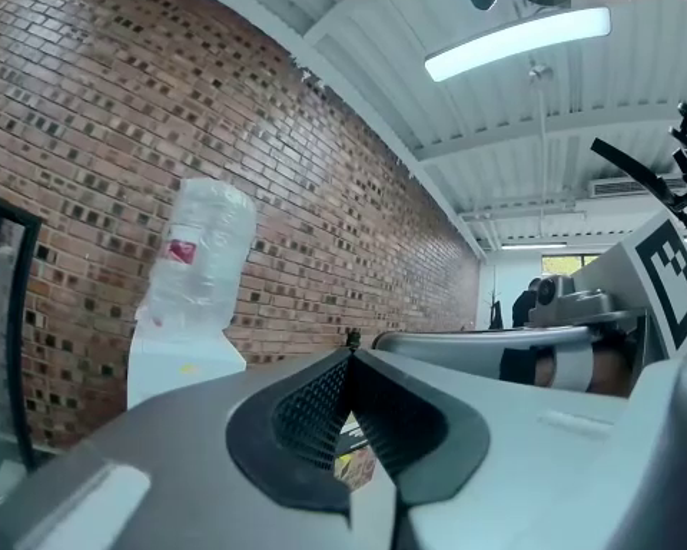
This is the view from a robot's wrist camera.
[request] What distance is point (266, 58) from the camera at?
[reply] roughly 83 centimetres
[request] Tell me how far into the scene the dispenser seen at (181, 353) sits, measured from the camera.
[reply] roughly 44 centimetres
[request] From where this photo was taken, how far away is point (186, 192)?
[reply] roughly 48 centimetres
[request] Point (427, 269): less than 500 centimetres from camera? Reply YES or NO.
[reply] YES
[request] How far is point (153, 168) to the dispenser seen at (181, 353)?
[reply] roughly 70 centimetres
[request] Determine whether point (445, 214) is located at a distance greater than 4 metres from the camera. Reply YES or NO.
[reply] NO
